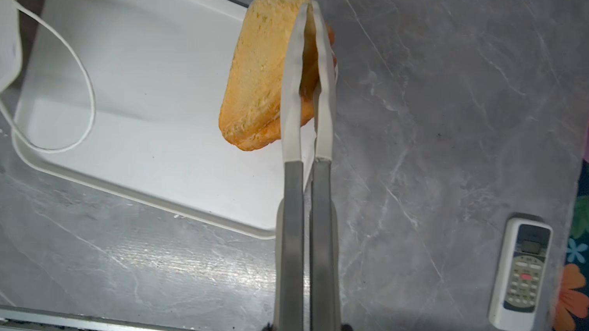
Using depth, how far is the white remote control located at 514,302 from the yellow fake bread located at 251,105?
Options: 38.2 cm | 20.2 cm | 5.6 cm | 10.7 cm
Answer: 38.2 cm
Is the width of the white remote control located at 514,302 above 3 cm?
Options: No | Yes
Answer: Yes
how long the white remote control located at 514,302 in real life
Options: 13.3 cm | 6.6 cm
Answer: 13.3 cm
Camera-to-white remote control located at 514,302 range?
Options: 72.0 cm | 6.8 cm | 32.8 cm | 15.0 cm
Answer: 32.8 cm
